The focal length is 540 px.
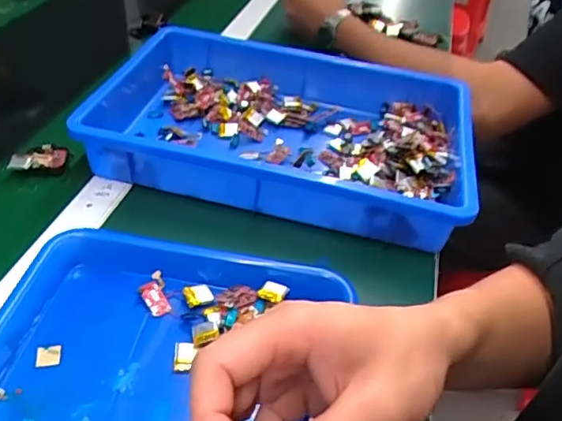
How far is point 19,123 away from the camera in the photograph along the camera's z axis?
1.28 m

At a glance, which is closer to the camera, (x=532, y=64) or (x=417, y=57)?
(x=532, y=64)

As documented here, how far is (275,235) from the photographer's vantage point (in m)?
0.49

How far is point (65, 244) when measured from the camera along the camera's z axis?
426 millimetres

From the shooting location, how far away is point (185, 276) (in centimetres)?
43.4

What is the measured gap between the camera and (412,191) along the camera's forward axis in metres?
0.52

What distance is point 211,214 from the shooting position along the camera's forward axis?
51.0 cm

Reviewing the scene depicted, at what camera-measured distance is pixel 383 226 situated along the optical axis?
47.8cm

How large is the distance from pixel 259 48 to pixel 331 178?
8.58 inches

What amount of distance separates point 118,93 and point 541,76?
0.45 meters

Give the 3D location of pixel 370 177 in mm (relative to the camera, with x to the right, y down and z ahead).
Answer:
(89, -32, 537)

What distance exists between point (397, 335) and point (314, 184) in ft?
0.76

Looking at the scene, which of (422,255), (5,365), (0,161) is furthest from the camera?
(0,161)

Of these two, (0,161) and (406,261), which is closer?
(406,261)

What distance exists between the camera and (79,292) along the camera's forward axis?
1.361 ft

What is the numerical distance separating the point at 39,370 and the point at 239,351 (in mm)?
217

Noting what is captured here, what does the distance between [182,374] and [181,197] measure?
0.20 meters

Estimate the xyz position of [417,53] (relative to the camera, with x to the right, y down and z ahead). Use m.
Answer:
(0.166, -0.191, 0.658)

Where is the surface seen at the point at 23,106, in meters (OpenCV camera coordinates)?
(-0.623, -0.253, 1.283)

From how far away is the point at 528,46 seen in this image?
0.59m

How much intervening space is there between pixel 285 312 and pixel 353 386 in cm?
4.2

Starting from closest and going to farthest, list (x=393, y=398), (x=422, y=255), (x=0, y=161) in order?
(x=393, y=398) < (x=422, y=255) < (x=0, y=161)

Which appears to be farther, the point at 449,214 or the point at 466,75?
the point at 466,75
